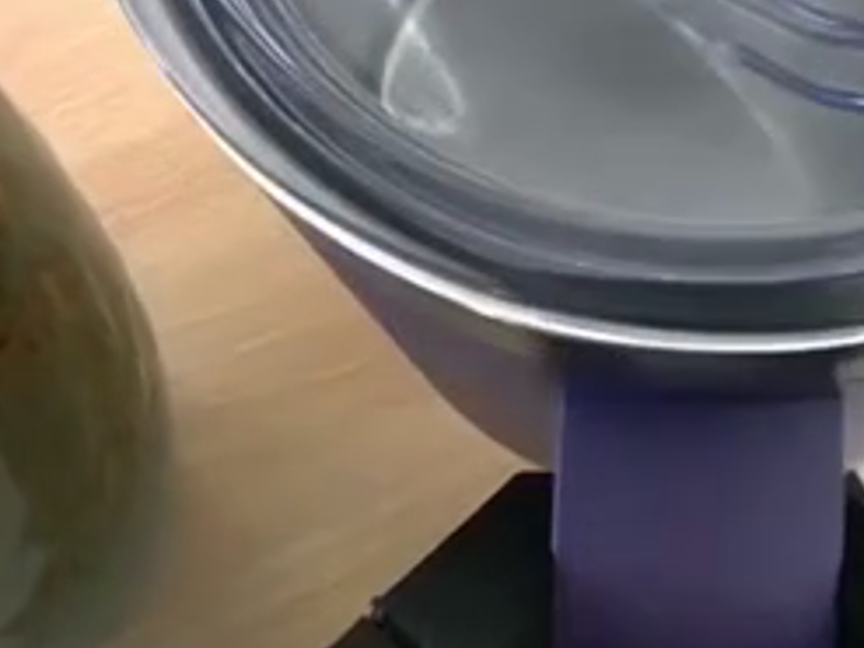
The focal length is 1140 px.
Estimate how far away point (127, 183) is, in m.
0.241
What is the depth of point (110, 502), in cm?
14.9
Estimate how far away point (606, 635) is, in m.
0.081
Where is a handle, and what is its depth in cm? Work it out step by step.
Location: (701, 474)
Opposite edges: (557, 565), (837, 582)
Apparent size = √((837 - 557)² + (582 - 565)²) = 281 px
Actual size ≈ 2.0 cm
Distance = focal length · actual size / apparent size = 1140 · 2.0 / 281 = 8.1 cm
